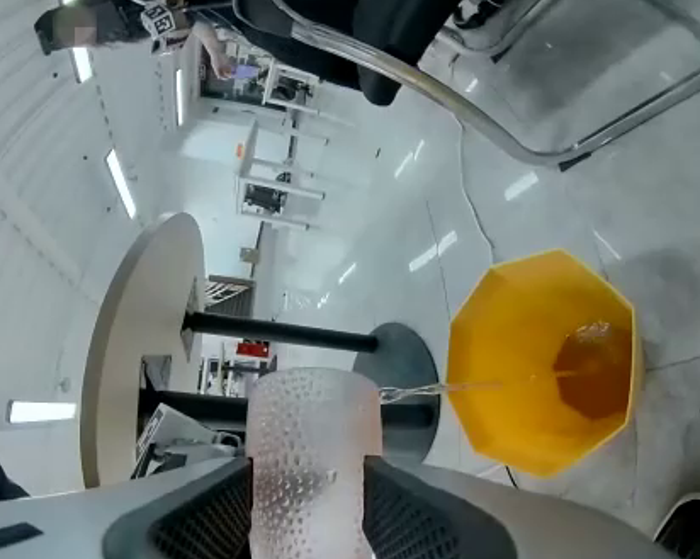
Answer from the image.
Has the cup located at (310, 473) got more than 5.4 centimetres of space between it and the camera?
yes
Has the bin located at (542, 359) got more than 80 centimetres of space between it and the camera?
no
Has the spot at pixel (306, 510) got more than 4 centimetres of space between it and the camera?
yes
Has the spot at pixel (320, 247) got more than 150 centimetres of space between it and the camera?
yes
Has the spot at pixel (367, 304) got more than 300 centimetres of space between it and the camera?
no
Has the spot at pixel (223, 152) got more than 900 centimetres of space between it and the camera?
no
